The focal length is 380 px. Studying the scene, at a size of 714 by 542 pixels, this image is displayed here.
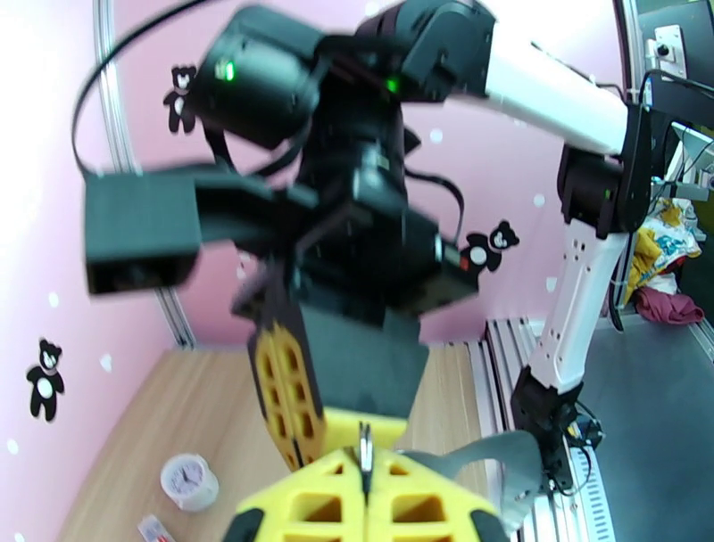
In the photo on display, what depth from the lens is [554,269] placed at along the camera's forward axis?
683 millimetres

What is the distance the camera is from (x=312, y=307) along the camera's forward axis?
122 millimetres

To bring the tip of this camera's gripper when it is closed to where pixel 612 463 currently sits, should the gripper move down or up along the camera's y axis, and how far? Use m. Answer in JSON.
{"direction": "down", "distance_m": 0.223}

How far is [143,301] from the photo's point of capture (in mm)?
749

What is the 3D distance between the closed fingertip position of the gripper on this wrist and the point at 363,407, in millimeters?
29

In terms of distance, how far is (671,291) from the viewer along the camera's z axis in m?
0.63

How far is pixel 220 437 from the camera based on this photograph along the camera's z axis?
56.3 centimetres

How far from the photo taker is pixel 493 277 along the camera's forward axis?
2.330 ft

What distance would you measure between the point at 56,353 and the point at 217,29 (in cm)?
66.5

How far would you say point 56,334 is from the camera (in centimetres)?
48.4

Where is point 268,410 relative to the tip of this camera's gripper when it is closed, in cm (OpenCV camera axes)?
(-4.1, 0.4, 4.9)

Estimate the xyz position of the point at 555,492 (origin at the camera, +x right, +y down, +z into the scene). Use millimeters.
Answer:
(256, 289, 389)

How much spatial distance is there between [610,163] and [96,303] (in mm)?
852

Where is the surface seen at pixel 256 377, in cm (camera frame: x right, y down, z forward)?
(-4.5, 4.1, 14.6)

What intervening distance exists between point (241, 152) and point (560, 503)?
782 millimetres

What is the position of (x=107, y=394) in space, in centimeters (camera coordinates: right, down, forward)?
(-53.1, 23.6, 59.2)

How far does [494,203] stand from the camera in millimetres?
640

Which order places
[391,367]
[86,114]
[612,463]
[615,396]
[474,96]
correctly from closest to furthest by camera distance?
[391,367] < [474,96] < [612,463] < [615,396] < [86,114]

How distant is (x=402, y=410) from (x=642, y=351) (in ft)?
2.31

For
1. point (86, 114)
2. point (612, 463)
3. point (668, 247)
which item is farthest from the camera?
point (668, 247)

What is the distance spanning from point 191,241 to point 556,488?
0.51 meters

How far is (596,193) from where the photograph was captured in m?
0.30

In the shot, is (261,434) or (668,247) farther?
(668,247)

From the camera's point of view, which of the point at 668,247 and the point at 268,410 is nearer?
the point at 268,410

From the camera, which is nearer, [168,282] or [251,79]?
[168,282]

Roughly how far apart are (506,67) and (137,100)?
75.3 cm

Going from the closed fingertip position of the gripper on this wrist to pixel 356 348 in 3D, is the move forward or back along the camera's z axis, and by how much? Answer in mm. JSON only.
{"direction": "forward", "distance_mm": 36}
